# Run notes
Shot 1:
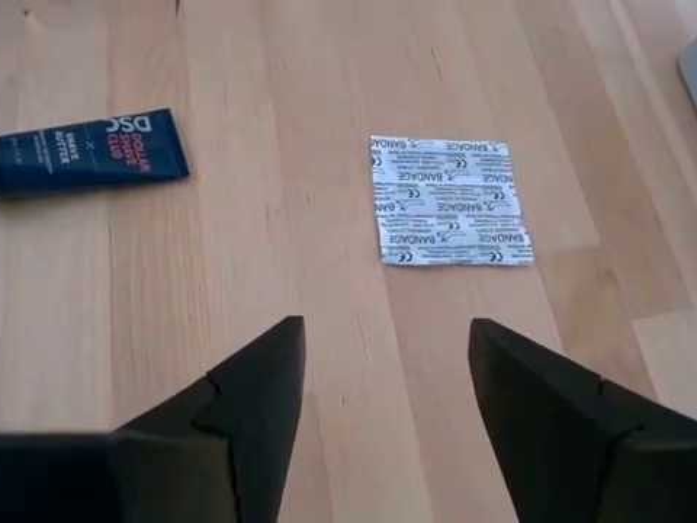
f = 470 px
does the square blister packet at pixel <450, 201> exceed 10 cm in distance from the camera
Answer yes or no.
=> yes
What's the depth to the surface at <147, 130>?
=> 25.8 cm.
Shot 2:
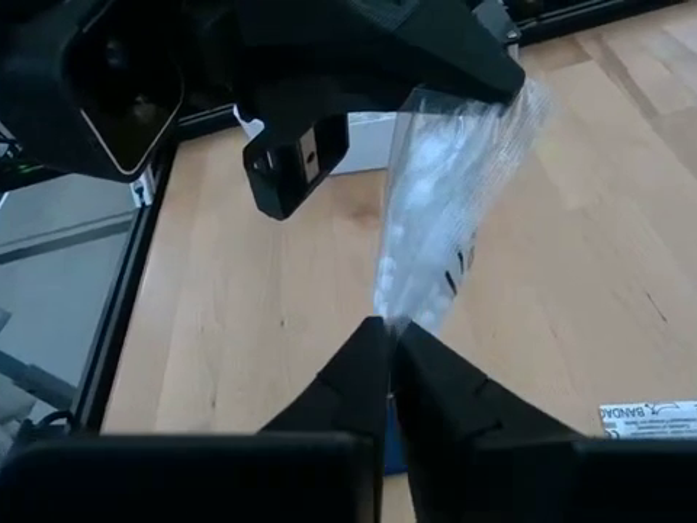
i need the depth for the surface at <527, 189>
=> It's roughly 38.6 cm from the lens.
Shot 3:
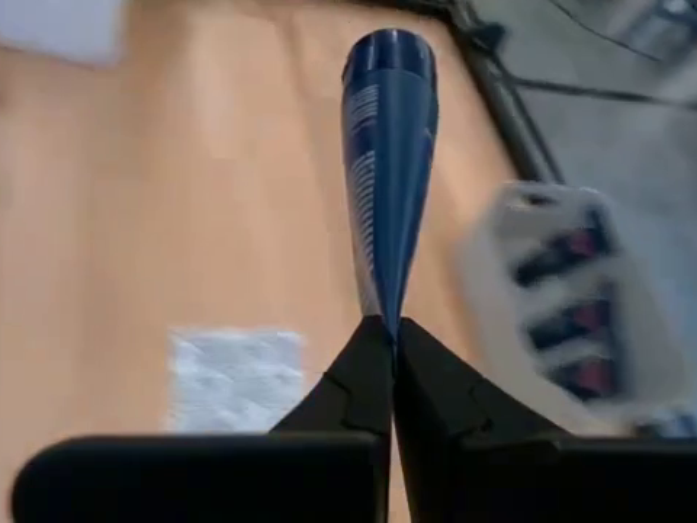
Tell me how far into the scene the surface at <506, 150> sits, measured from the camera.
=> Roughly 54.8 cm.
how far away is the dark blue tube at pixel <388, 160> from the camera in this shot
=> The depth is 11.9 cm.
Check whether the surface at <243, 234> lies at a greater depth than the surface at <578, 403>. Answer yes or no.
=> yes
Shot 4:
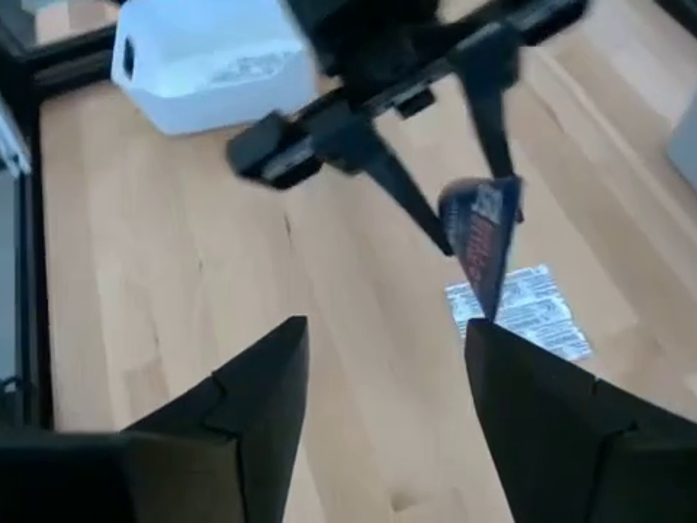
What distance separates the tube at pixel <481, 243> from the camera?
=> Depth: 15.5 cm.
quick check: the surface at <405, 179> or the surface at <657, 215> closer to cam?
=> The surface at <405, 179> is the nearer one.
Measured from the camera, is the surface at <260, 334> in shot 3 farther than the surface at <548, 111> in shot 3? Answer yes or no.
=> no
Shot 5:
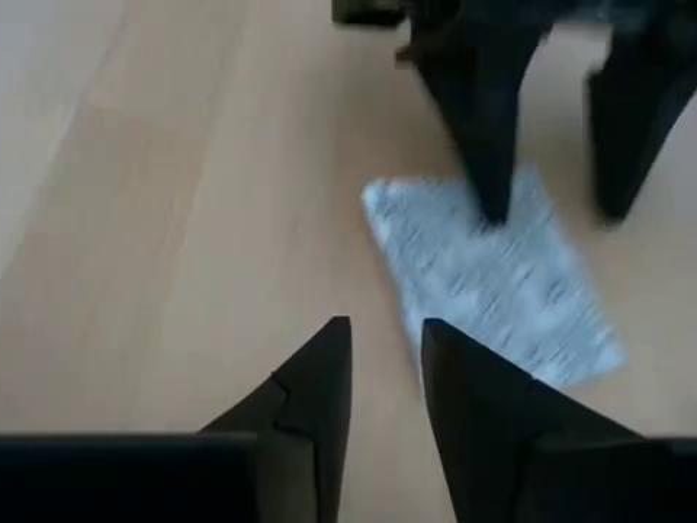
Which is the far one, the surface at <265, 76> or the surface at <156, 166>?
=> The surface at <265, 76>.
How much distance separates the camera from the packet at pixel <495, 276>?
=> The packet at pixel <495, 276> sits about 17.9 cm away.
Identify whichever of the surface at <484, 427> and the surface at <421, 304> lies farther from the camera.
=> I think the surface at <421, 304>.
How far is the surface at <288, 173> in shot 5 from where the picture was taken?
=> The surface at <288, 173> in shot 5 sits about 17.8 cm away.
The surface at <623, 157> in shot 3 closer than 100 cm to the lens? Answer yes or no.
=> no
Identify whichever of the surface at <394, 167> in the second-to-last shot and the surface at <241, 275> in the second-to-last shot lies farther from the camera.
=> Farther: the surface at <241, 275> in the second-to-last shot
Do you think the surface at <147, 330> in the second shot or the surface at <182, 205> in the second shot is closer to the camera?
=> That would be the surface at <147, 330> in the second shot.
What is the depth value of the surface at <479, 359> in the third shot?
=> Close to 39.9 cm.
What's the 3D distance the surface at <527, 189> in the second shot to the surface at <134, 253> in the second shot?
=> I get 37.1 cm.
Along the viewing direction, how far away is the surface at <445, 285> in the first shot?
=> Somewhere near 26.3 cm.
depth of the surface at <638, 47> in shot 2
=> Approximately 46.4 cm.
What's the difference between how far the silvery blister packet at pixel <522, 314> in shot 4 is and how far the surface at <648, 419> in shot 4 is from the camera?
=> by 32.1 cm
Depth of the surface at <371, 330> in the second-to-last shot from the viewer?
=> Around 39.1 cm.
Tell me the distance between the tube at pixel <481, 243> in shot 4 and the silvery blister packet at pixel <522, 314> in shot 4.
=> It's about 25.4 cm.
